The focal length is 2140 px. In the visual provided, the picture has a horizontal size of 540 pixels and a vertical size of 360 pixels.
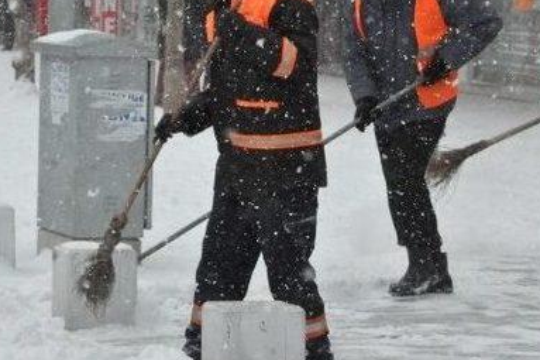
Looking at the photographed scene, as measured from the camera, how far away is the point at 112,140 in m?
10.6

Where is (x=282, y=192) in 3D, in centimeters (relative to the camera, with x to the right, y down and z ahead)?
(5, 5, 774)

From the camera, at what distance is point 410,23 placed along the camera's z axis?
9.57m

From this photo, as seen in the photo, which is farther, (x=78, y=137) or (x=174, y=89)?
(x=174, y=89)

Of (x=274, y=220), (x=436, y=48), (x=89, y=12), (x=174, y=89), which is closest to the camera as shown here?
(x=274, y=220)

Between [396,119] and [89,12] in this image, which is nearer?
[396,119]

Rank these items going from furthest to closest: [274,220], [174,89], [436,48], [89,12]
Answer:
[89,12] > [174,89] > [436,48] > [274,220]

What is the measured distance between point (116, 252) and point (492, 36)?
1.94m

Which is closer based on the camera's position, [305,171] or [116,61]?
[305,171]

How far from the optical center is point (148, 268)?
10.6m

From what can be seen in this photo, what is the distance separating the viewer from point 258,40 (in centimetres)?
744

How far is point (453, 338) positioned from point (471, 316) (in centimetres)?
55

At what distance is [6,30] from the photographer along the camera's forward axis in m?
36.0

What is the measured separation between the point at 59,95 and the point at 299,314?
3713mm

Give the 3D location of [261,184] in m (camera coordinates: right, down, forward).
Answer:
(-0.03, 0.02, 7.75)

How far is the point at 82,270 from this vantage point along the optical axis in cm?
869

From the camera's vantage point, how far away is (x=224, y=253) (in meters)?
7.97

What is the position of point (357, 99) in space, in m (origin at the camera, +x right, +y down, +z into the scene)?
(0.38, -0.35, 9.39)

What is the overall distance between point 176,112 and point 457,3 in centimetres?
200

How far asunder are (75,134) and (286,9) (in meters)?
3.25

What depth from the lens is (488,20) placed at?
937 centimetres

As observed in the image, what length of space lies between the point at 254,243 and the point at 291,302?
340 millimetres

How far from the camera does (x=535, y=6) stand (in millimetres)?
23821
